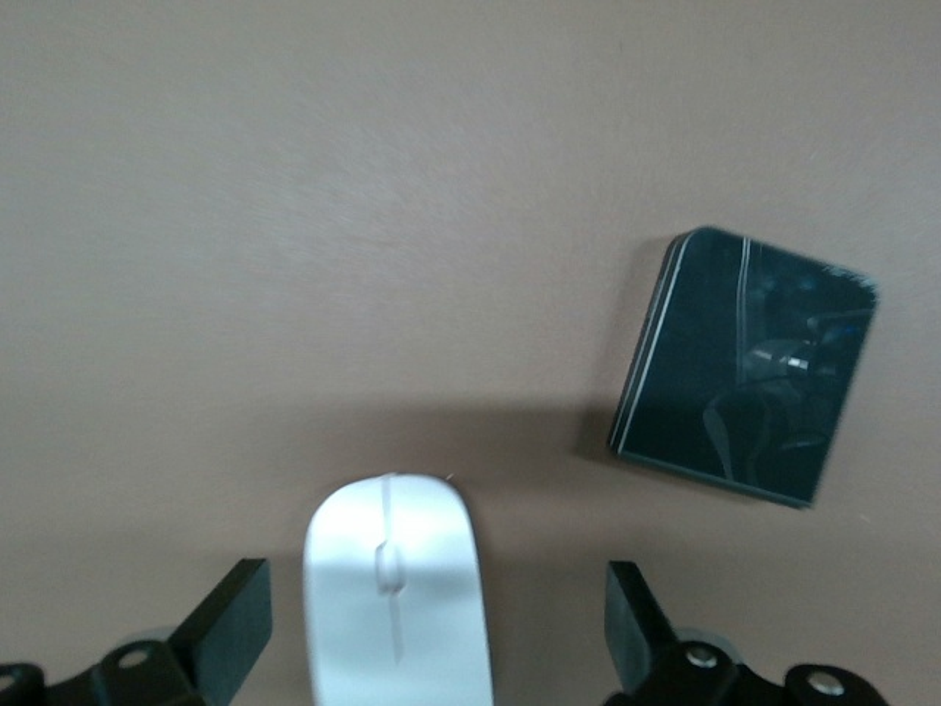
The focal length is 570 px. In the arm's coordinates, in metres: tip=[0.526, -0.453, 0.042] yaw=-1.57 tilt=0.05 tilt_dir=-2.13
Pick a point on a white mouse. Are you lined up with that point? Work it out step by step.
White mouse: pixel (393, 599)
Spot straight below the gripper: (441, 528)
Offset right in the picture ~ -0.016 m
Offset up in the picture ~ -0.021 m
Picture right, in the arm's axes = (cos(yaw), sin(yaw)) = (cos(-1.57), sin(-1.57)) = (0.001, -1.000)
Picture up, in the arm's axes = (-sin(yaw), cos(yaw)) = (1.000, 0.001)
Move = offset right * picture right + offset up * picture up = -0.016 * (0.001, -1.000) + (-0.021) * (1.000, 0.001) = (-0.021, 0.016) m
New position = tip + move = (0.526, -0.453) + (-0.021, 0.016) = (0.505, -0.437) m
Length of the move = sqrt((-0.021)**2 + 0.016**2) = 0.026 m
Lined up (within 0.02 m)? 0.026 >= 0.02, so no
